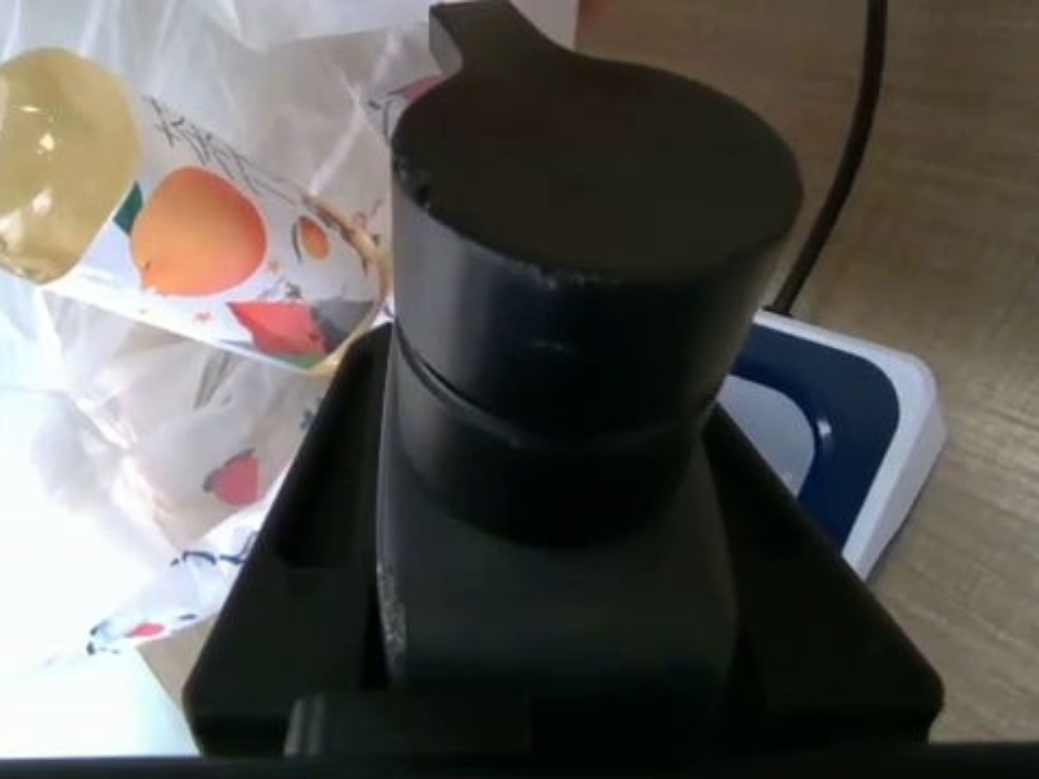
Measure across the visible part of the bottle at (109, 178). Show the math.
Actual span ≈ 6.2 cm
Edges: (54, 289), (149, 99)
Span in the image = sqrt((149 - 54)^2 + (289 - 99)^2) = 212 px
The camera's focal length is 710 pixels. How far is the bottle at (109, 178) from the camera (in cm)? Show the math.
Depth = focal length * actual span / span in the image = 710 * 6.2 / 212 = 20.8 cm
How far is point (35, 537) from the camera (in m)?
0.29
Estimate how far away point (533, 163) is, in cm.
6.1
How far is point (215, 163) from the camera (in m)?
0.22
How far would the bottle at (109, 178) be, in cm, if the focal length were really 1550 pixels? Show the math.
Depth = focal length * actual span / span in the image = 1550 * 6.2 / 212 = 45.3 cm
